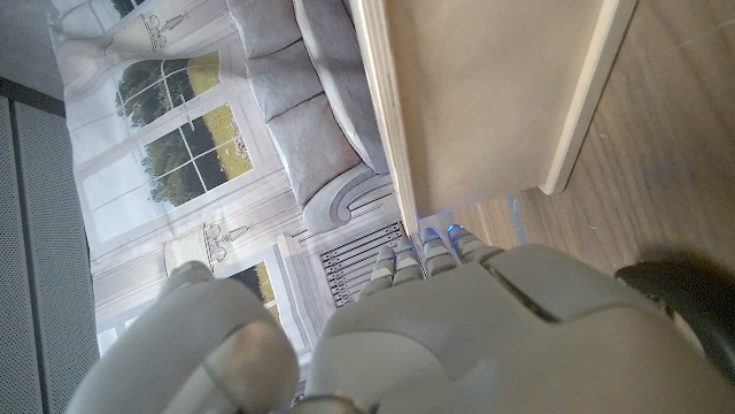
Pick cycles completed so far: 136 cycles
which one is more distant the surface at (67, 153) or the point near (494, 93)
That's the surface at (67, 153).
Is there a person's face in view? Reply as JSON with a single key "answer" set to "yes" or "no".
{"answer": "no"}
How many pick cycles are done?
136 cycles
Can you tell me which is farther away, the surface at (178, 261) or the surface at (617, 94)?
That would be the surface at (178, 261).
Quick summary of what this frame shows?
A grey robot hand reaches toward a light wooden panel piece, beside a printed backdrop of a room with windows and a sofa.
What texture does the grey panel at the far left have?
small perforated dots
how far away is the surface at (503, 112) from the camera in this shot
It's 136 mm away.
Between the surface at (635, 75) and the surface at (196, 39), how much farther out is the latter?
by 542 mm
